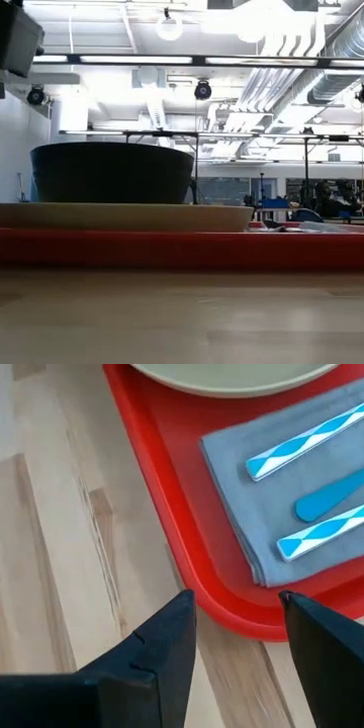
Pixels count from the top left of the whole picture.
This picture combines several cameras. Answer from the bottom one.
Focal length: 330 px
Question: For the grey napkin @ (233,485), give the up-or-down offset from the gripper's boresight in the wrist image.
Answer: Up 1.5 cm

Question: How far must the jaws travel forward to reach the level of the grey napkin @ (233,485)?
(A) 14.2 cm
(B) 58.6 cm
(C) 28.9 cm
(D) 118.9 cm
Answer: A

